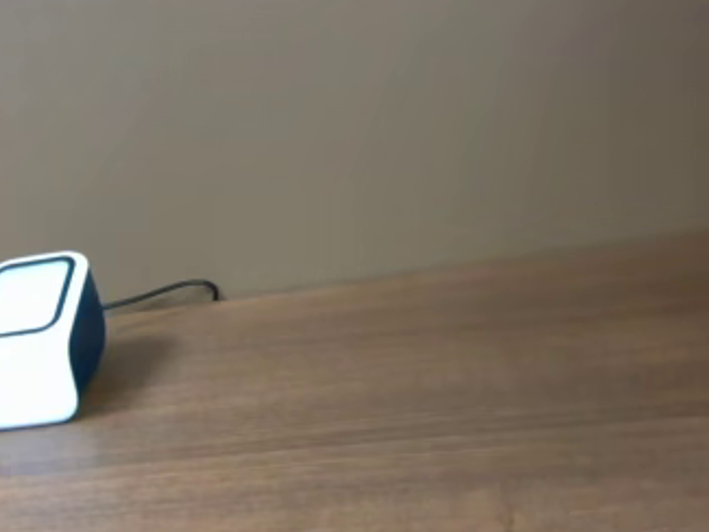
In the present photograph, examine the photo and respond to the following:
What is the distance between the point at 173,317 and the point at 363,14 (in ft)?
0.975

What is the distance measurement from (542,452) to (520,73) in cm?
31.4

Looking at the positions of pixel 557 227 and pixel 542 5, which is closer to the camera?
pixel 542 5

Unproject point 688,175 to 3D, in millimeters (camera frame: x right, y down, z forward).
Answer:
(272, -73, 616)

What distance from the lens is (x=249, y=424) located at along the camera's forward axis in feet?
1.479

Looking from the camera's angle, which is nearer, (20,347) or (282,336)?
(20,347)

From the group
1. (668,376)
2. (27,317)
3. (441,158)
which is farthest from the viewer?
(441,158)

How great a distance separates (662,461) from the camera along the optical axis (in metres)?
0.374

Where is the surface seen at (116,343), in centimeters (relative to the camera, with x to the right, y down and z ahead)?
(-20.4, 6.6, 58.6)

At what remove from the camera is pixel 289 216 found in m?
0.617

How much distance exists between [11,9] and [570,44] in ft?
1.425

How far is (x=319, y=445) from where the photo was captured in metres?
0.422

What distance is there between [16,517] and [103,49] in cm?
36.1

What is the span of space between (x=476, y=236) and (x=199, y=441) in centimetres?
31.0

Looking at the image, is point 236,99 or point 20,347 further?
point 236,99

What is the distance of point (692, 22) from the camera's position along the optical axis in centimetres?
56.9

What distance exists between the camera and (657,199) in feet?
2.045

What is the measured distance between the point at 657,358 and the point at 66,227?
480 millimetres

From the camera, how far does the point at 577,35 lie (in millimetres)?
569

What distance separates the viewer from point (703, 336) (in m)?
0.481

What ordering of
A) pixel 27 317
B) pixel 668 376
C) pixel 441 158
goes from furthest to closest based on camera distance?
pixel 441 158, pixel 27 317, pixel 668 376

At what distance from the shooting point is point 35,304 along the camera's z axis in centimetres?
49.9

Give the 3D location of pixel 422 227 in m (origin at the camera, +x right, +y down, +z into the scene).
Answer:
(0.056, -0.032, 0.625)
